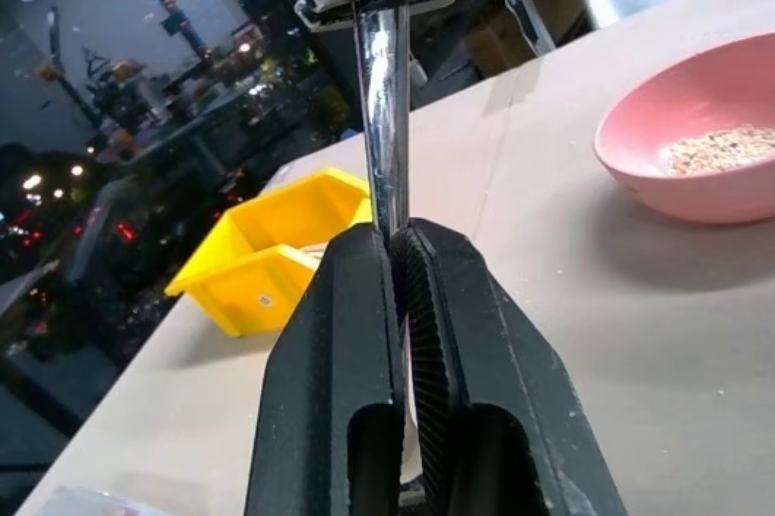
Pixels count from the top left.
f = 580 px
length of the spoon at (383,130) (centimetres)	3.9
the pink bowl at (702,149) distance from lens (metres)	0.326
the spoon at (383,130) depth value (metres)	0.098
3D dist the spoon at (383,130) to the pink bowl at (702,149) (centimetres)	30.5
